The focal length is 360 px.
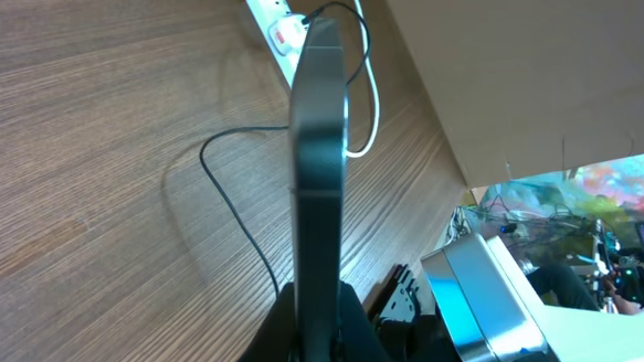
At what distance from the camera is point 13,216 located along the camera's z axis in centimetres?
30.3

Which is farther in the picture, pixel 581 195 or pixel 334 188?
pixel 581 195

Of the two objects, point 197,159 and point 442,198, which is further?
point 442,198

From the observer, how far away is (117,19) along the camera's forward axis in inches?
15.50

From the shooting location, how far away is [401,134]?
2.487 feet

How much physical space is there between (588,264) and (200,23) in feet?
6.90

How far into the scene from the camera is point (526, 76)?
742mm

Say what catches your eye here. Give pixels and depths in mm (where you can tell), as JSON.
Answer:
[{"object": "charger cable", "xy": [234, 210]}, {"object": "phone", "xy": [318, 141], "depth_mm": 54}]

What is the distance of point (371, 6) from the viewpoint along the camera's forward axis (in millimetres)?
777

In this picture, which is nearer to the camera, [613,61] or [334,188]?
[334,188]

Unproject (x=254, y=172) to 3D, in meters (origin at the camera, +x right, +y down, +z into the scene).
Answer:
(-0.091, -0.011, 0.483)

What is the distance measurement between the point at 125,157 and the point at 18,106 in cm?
9.8

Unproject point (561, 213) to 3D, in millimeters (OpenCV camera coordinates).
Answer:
(1485, 202, 2215)

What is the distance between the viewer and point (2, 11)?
12.74 inches

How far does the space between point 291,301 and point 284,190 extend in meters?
0.44

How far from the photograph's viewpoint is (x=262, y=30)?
54.0 cm

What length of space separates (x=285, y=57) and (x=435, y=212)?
0.47 m

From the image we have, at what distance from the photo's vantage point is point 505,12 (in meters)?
0.71
